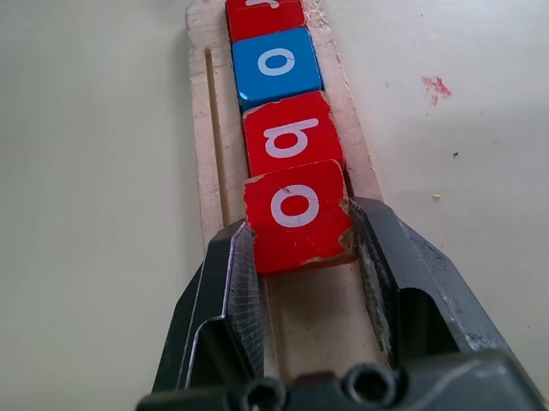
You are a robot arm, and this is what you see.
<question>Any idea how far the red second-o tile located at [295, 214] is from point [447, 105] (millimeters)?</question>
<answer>79 millimeters</answer>
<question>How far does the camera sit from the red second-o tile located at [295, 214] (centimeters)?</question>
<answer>10 centimeters</answer>
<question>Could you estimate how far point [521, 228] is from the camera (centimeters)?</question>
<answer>11 centimeters</answer>
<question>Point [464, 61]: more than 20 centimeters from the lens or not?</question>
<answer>No</answer>
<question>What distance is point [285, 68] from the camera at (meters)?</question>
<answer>0.13 meters</answer>
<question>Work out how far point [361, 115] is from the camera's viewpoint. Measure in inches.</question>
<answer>5 inches</answer>
